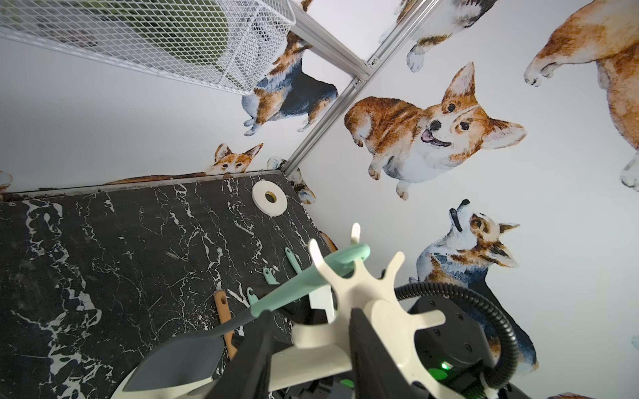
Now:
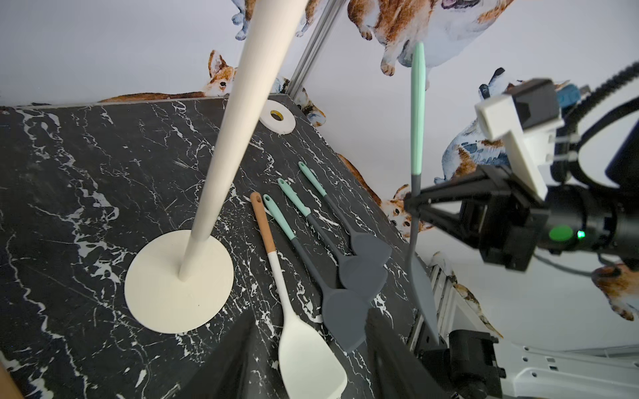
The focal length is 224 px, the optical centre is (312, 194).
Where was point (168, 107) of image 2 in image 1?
[170, 191]
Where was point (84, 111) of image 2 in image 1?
[89, 199]
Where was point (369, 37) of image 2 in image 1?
[361, 144]
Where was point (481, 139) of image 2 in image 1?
[450, 253]
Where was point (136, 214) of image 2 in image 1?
[118, 317]
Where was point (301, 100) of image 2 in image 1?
[294, 177]
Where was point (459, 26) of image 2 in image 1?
[434, 158]
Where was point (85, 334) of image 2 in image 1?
out of view
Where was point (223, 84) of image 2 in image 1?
[225, 165]
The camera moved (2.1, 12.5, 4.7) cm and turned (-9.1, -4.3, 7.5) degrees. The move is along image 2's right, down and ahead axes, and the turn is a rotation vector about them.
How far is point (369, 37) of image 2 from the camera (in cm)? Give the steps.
In image 1: (361, 144)
Lens distortion: small, but non-square pixels can throw off triangulation
Depth by eye: about 60.9 cm
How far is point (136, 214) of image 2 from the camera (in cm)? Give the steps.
In image 1: (118, 317)
Lens distortion: small, but non-square pixels can throw off triangulation
Depth by eye: about 33.8 cm
